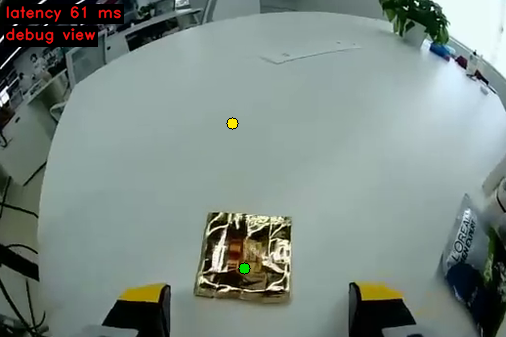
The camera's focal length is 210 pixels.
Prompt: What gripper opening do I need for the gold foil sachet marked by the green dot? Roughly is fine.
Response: 6 cm.

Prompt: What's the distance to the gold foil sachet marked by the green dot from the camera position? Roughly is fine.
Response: 13 cm.

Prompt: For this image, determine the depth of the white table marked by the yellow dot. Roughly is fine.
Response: 22 cm.

